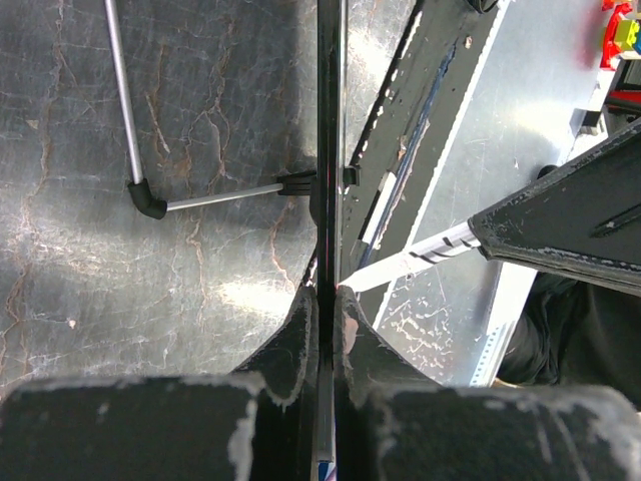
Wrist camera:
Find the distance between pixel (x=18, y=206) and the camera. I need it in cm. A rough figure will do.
About 21 cm
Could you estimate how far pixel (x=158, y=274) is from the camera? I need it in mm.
About 269 mm
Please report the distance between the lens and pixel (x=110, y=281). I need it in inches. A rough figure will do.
About 10 in
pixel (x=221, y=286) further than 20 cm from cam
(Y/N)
Y
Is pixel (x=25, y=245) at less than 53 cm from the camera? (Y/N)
Y
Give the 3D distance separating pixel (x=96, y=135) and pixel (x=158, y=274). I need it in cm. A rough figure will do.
About 9 cm
